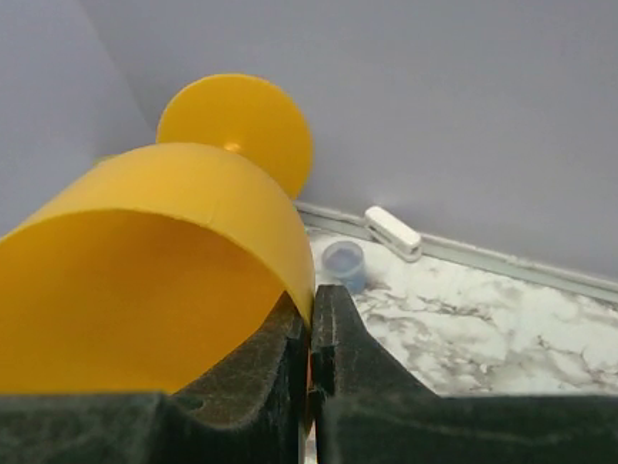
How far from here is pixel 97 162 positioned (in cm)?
89.7

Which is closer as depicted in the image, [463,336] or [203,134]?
[203,134]

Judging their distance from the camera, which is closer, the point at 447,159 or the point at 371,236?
the point at 447,159

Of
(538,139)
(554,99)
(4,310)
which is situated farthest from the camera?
(538,139)

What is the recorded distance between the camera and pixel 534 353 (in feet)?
2.22

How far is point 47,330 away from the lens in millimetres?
153

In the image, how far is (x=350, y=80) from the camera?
27.14 inches

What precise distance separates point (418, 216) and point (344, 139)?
16.2 centimetres

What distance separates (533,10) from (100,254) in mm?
490

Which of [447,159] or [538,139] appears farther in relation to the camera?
[447,159]

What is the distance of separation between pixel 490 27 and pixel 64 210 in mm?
530

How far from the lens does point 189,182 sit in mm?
132

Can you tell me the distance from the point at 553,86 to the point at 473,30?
101 millimetres

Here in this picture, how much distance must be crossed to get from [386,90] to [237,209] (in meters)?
0.58

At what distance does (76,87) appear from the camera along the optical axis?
32.84 inches

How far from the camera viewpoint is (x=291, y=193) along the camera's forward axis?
0.28 meters

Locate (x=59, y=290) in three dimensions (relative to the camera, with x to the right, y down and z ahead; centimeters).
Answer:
(-6.8, 1.6, 15.7)

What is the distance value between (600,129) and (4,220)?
756 mm

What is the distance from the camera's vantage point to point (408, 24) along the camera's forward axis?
1.941 feet

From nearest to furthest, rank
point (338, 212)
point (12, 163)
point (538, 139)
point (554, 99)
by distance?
point (554, 99), point (538, 139), point (12, 163), point (338, 212)

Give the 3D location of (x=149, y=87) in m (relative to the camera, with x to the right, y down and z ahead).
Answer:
(-0.251, -0.227, 0.896)

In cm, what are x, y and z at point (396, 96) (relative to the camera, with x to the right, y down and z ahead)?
(10.6, -16.4, 67.4)

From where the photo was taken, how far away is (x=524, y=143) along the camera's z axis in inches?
24.98
